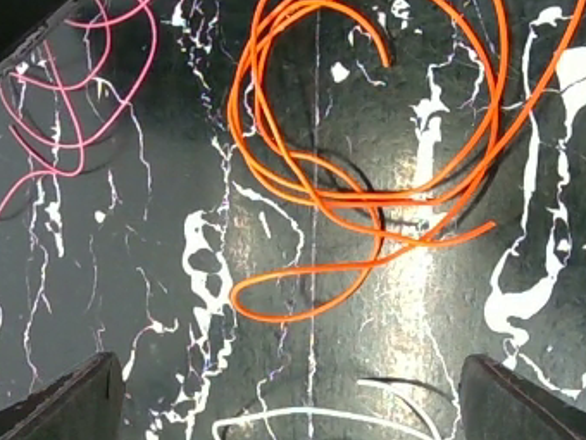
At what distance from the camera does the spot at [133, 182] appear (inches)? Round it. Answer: ~12 in.
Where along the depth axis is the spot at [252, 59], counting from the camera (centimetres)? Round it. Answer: ~25 cm.
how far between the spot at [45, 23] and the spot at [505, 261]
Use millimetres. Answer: ~175 mm.
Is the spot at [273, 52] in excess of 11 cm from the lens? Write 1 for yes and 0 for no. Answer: 1
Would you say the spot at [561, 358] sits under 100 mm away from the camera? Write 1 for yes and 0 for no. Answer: 0
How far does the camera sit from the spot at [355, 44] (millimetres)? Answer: ~241 mm.
